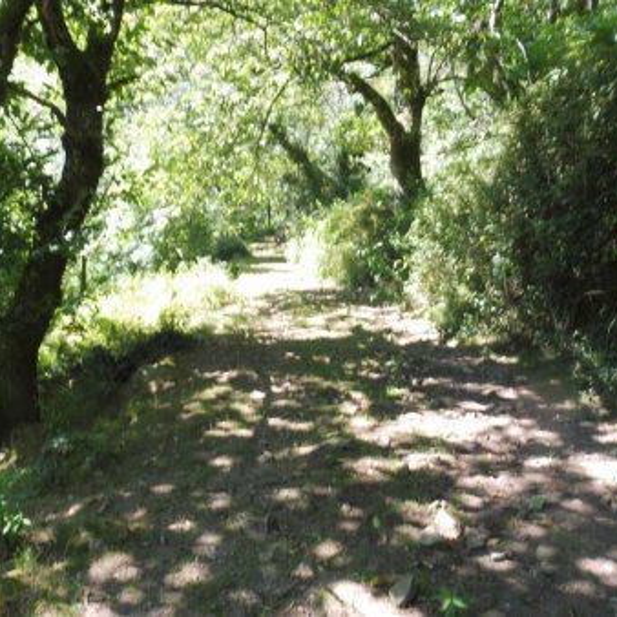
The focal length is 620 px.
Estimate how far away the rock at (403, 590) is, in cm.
306.7
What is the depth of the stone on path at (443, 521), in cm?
354.3
